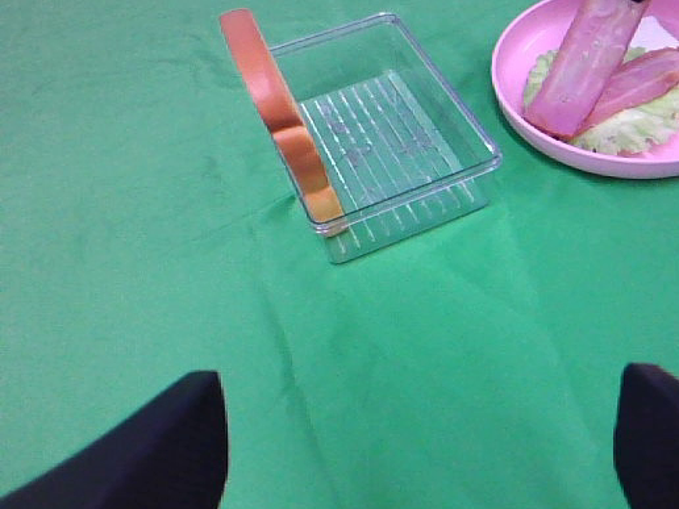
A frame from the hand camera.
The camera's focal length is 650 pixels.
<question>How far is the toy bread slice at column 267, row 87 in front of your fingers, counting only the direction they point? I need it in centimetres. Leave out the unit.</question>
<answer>26.9</answer>
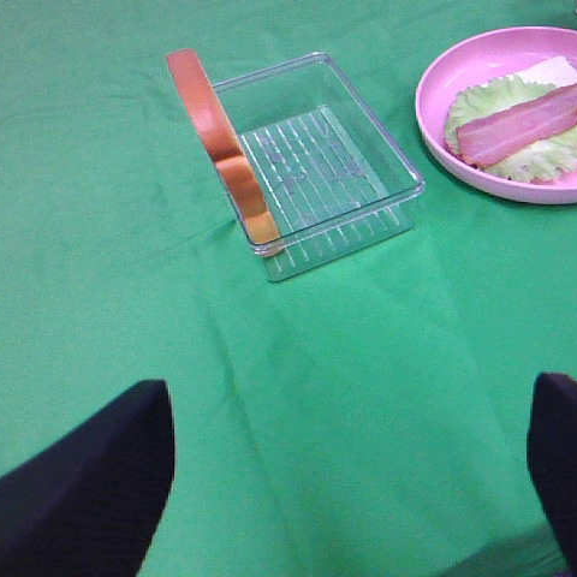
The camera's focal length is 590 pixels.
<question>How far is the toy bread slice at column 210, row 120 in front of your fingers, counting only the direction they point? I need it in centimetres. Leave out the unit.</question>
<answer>26.9</answer>
